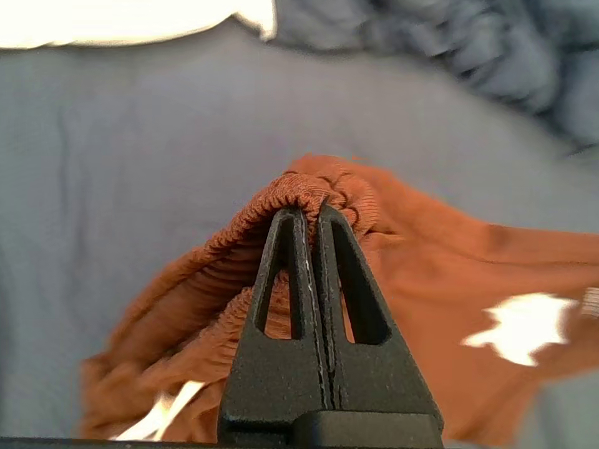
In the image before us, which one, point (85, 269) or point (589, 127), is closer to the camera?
point (85, 269)

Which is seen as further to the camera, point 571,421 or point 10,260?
point 571,421

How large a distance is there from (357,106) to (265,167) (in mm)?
250

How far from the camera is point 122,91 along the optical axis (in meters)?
0.556

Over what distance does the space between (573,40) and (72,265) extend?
0.968 meters

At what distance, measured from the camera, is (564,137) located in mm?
941

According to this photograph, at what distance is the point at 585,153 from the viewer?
95.7 centimetres

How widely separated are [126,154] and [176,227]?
0.122 metres

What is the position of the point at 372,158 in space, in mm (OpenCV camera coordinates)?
(118, -110, 683)

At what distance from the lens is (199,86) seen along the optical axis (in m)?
0.619

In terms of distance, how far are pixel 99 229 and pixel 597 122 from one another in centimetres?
96.1

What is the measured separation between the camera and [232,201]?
536mm

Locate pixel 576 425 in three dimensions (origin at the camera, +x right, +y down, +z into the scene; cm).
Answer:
(37.7, 27.5, 57.3)

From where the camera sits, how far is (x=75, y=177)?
1.531 feet

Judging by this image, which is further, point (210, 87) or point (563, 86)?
point (563, 86)

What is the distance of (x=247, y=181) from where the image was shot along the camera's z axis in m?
0.563

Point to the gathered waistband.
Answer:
(277, 199)

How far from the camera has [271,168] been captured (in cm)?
59.2
